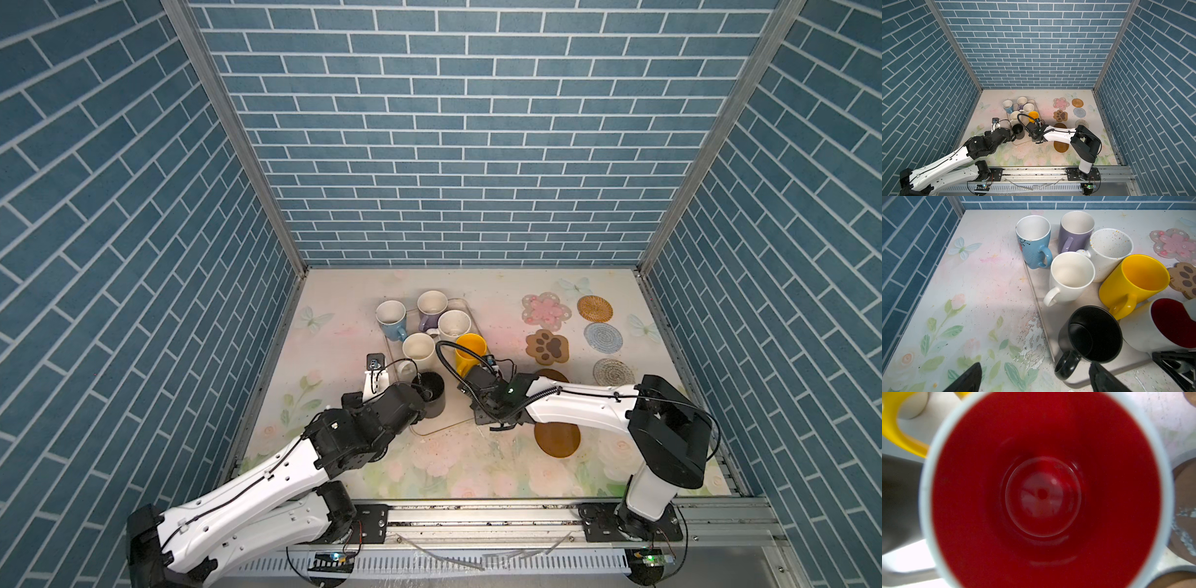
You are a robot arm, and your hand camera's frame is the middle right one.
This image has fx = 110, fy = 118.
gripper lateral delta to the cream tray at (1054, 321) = right by 1.8 in
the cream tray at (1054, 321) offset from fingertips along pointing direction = 6.4 in
